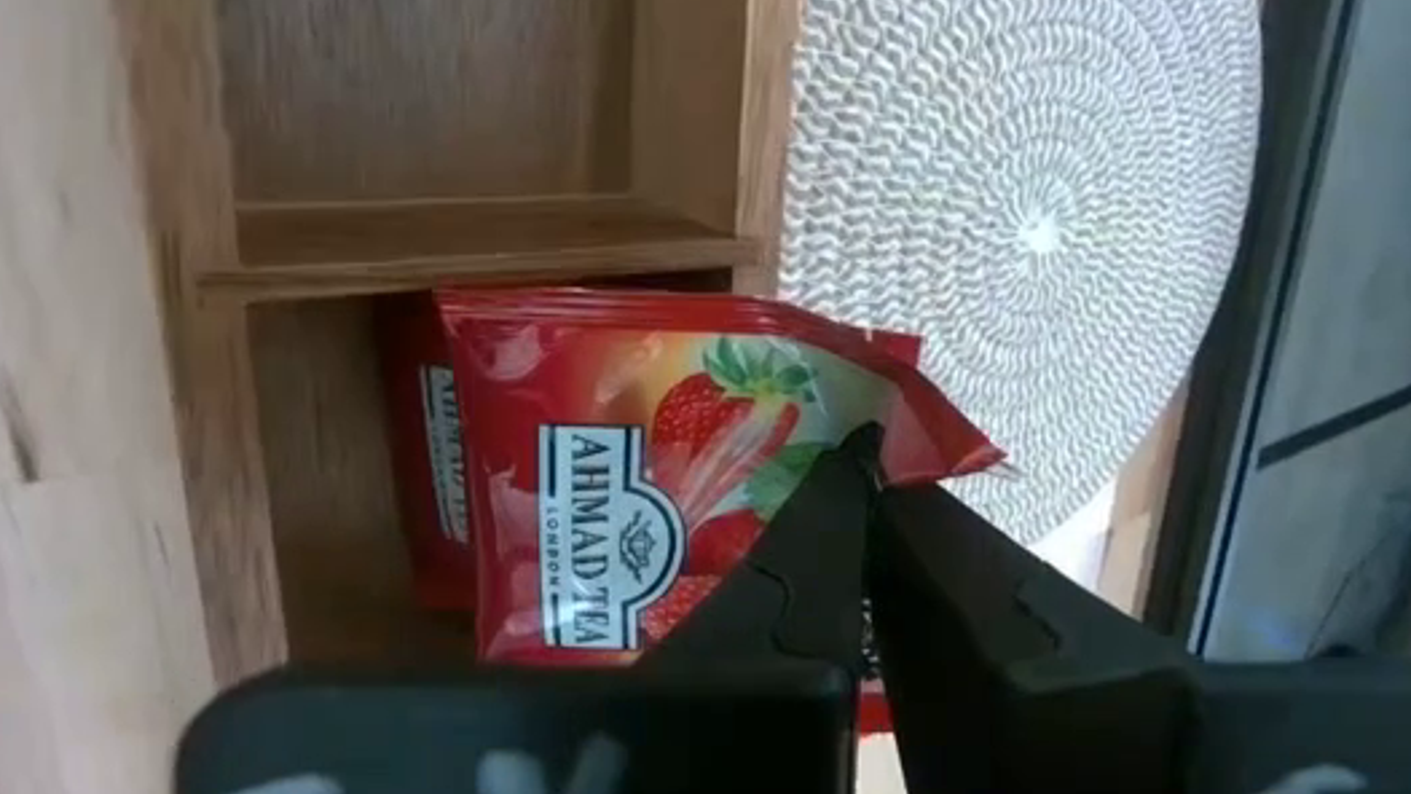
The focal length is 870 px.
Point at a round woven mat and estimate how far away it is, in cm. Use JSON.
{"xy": [1031, 140], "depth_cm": 21.5}
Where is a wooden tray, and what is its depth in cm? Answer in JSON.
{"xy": [427, 87], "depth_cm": 13.8}
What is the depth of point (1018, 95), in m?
0.208
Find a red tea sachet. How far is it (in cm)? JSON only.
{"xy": [642, 502], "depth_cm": 10.5}
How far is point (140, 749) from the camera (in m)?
0.149
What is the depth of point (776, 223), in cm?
13.1
